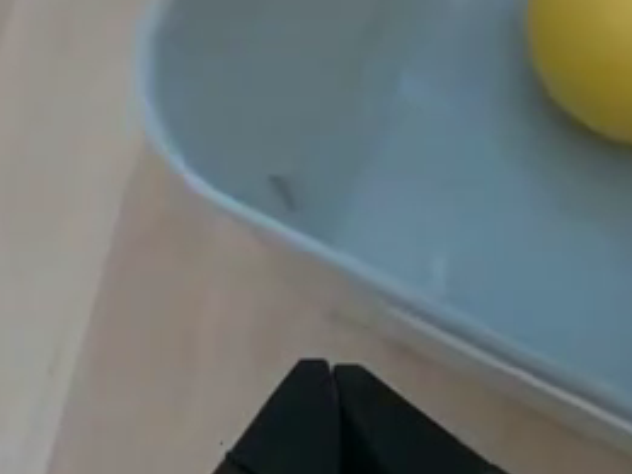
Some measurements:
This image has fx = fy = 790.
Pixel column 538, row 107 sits 177 mm from the camera.
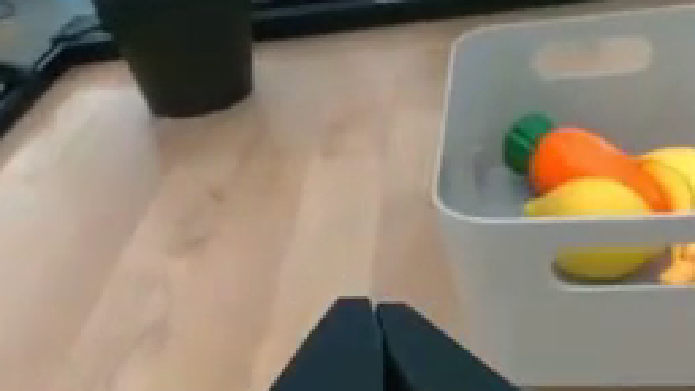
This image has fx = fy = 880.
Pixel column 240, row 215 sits 493 mm from the camera.
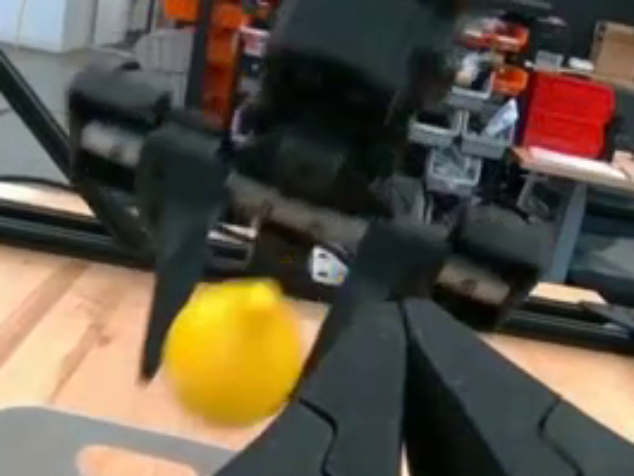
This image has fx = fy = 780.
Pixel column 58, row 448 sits 357 mm from the camera.
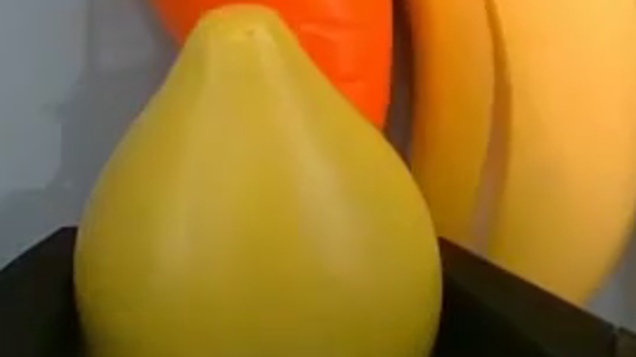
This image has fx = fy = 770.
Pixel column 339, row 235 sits 76 mm from the camera.
